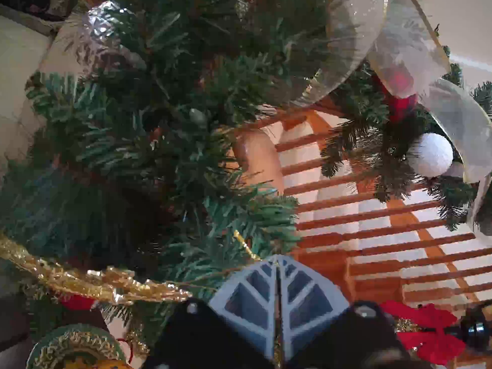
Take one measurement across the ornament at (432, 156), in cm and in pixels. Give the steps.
Actual size ≈ 6.5 cm
Opposite edges: (415, 140), (446, 170)
Size in the image = √((446 − 415)² + (170 − 140)²) = 43 px
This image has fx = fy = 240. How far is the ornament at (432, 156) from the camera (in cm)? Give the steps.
Distance from the camera = focal length × actual size / size in the image = 240 × 6.5 / 43 = 36.3 cm
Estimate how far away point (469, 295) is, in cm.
88.3
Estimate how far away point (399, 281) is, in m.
0.939
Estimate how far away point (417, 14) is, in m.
0.174
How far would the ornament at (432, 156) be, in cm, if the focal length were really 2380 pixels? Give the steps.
Distance from the camera = focal length × actual size / size in the image = 2380 × 6.5 / 43 = 359.8 cm
